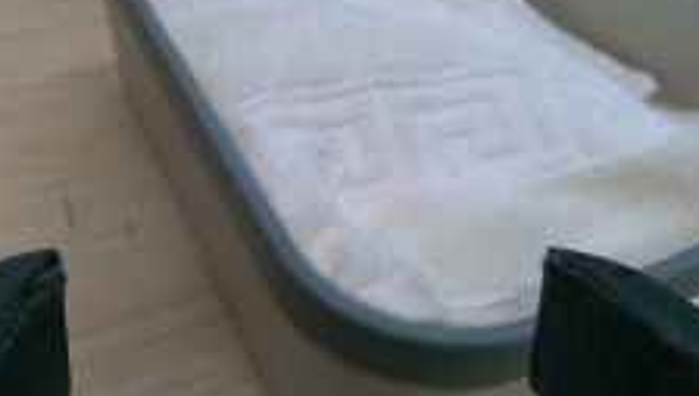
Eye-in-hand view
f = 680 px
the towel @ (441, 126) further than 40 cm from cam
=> No
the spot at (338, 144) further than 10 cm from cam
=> Yes
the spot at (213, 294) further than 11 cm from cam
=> Yes
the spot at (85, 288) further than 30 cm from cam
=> No
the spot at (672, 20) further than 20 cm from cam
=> Yes
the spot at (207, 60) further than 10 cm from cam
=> Yes
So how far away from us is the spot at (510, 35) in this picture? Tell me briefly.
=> Roughly 28.2 cm from the viewpoint.
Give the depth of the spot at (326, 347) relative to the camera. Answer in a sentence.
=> The spot at (326, 347) sits about 13.2 cm away.
